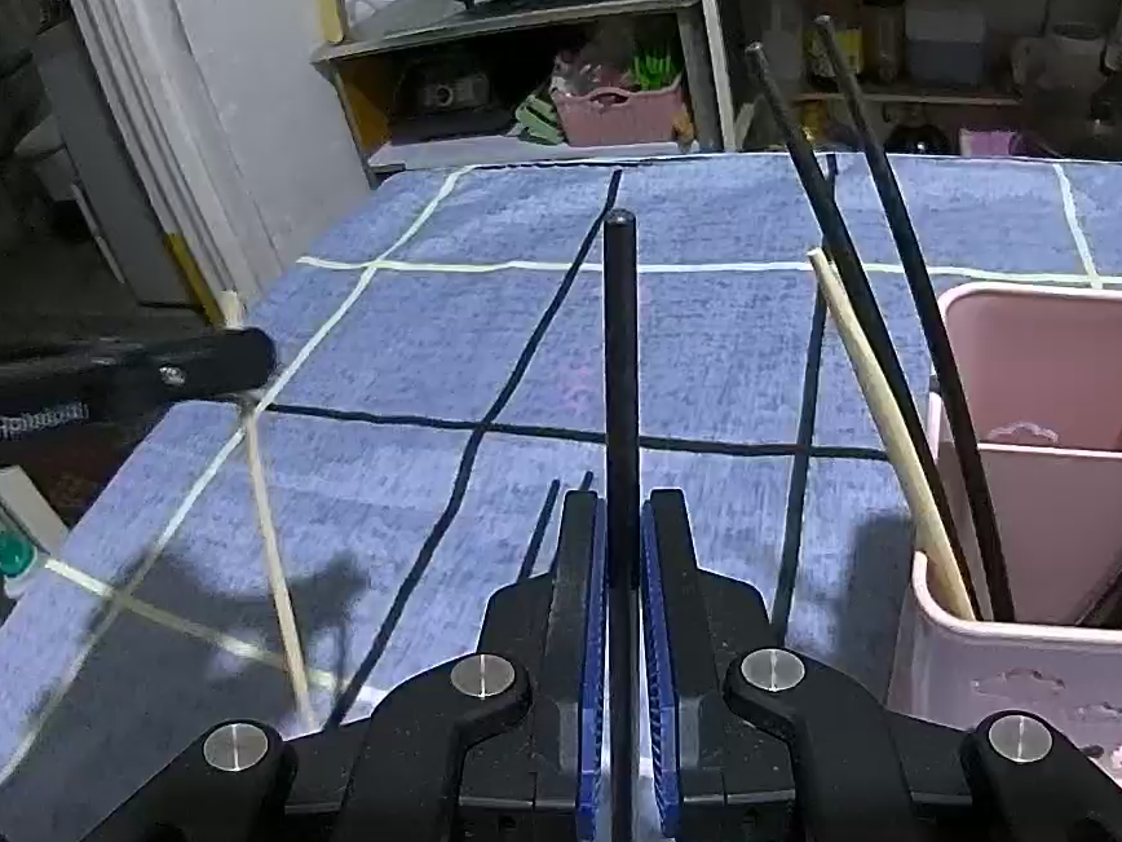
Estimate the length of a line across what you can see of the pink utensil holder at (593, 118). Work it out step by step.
True size ≈ 20.9 cm
Opposite edges: (561, 121), (683, 110)
Size in pixels = √((683 − 561)² + (121 − 110)²) = 122 px
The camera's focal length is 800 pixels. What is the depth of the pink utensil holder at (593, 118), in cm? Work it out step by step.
Depth = focal length × true size ÷ size in pixels = 800 × 20.9 ÷ 122 = 137.0 cm
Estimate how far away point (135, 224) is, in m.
1.763
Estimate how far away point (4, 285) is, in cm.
256.2
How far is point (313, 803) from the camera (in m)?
0.064
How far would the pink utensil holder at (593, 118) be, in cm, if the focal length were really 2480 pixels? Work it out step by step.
Depth = focal length × true size ÷ size in pixels = 2480 × 20.9 ÷ 122 = 424.9 cm
